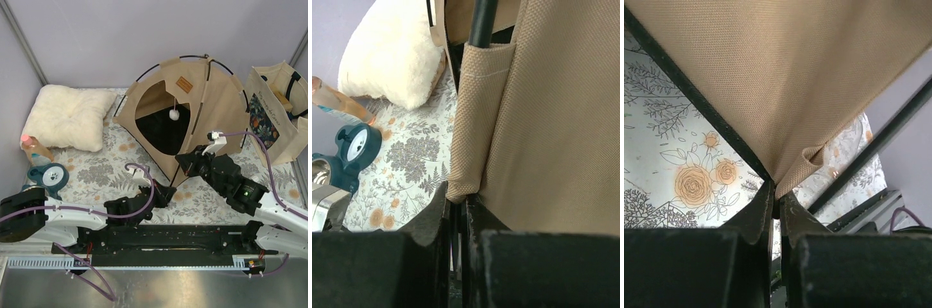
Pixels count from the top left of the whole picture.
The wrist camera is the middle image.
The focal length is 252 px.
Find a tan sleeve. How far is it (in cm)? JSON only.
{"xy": [471, 122], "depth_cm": 10.1}
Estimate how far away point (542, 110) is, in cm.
12.1
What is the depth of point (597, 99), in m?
0.129
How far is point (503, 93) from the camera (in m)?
0.103
